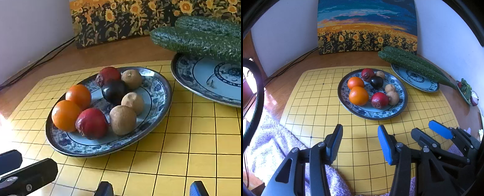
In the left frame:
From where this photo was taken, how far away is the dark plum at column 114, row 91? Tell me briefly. About 21.1cm from the camera.
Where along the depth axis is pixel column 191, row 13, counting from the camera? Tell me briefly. Estimated at 36.7cm.
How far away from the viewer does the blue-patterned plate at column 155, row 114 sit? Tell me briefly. That's 18.6cm.
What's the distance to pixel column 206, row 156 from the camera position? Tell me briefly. It's 13.9cm away.
